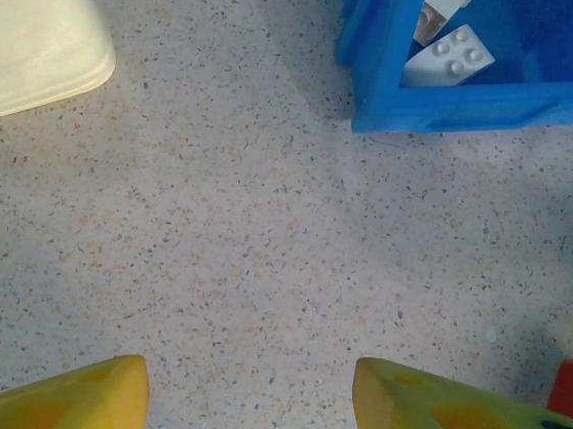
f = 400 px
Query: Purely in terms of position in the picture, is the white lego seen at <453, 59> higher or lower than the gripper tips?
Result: Higher.
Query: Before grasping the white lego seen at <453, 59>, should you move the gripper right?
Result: Yes.
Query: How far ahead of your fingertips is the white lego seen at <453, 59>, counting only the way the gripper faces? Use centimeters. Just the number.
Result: 22.4
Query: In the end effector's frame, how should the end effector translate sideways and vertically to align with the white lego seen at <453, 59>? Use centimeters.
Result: right: 13.4, up: 5.6
